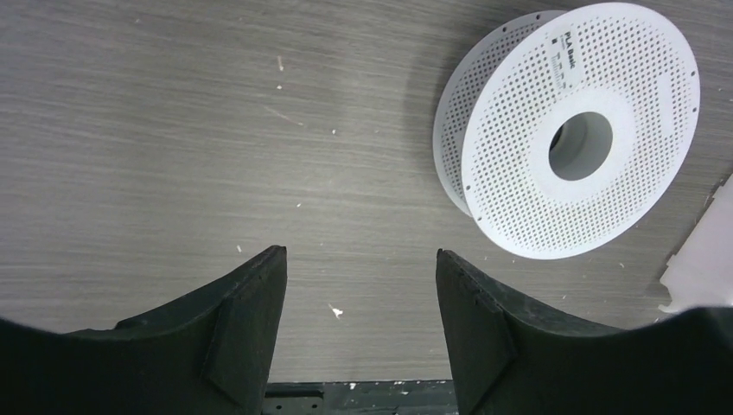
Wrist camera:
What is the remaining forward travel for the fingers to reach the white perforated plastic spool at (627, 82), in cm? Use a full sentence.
The forward offset of the white perforated plastic spool at (627, 82) from the gripper's fingertips along the gripper's pointing direction is 16.2 cm.

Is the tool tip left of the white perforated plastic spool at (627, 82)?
Yes

